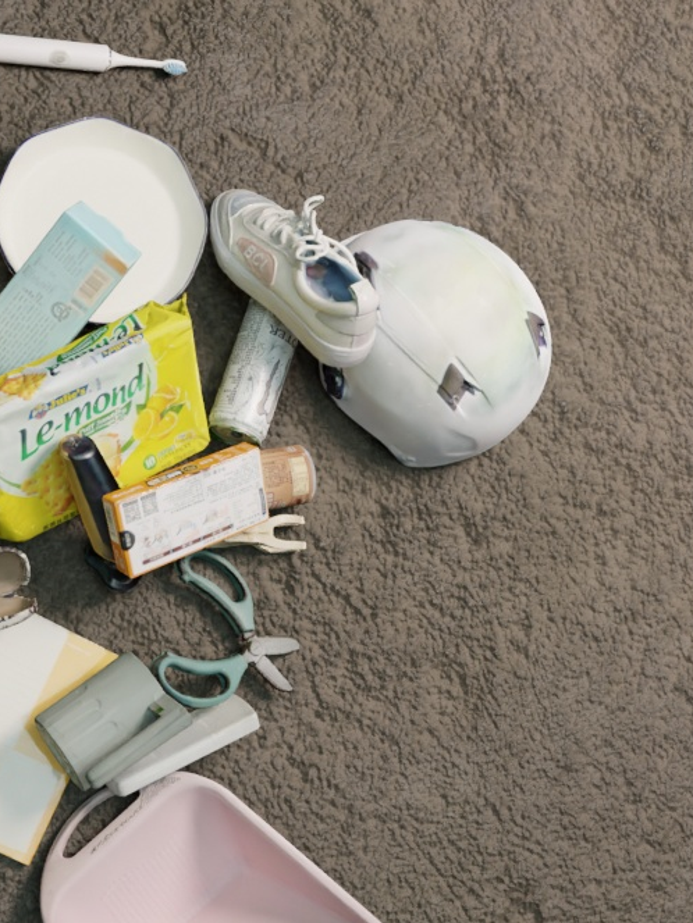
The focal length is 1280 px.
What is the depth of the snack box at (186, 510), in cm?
114.3
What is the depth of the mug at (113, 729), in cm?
111.6
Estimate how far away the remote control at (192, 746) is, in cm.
116.9
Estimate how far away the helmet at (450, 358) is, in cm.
124.8
